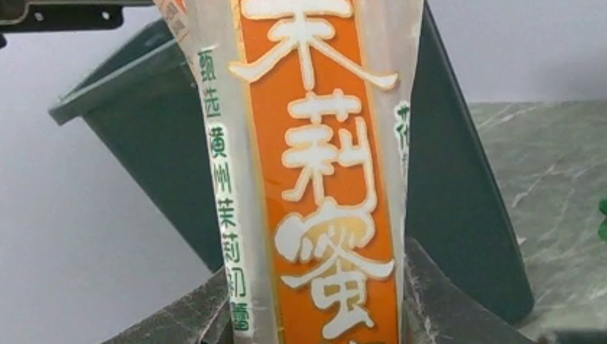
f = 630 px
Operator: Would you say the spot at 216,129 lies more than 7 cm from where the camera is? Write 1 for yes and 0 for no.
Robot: 1
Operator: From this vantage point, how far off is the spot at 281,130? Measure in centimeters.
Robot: 9.5 cm.
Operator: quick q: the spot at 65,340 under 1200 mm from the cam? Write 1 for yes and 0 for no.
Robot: 1
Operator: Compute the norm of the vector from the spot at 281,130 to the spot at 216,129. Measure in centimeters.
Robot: 1.0 cm.
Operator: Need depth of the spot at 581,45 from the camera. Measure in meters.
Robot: 0.763 m.
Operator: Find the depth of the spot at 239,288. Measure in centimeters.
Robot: 9.9 cm.
